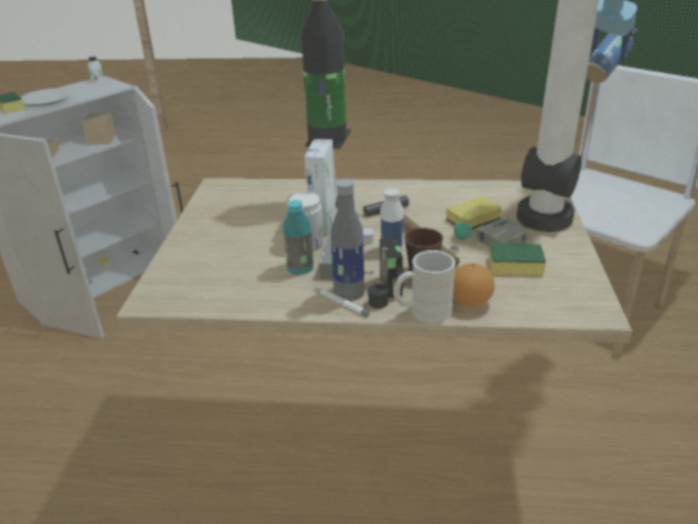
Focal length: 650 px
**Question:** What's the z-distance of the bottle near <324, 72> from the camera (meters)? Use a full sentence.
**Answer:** In this image, the depth of the bottle near <324, 72> is roughly 1.32 m.

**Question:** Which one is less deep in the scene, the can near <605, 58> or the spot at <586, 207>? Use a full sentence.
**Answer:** When the can near <605, 58> and the spot at <586, 207> are compared by distance to the camera, the closer is the can near <605, 58>.

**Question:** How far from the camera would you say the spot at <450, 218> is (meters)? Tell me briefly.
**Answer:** The camera depth at the spot at <450, 218> is 1.45 m.

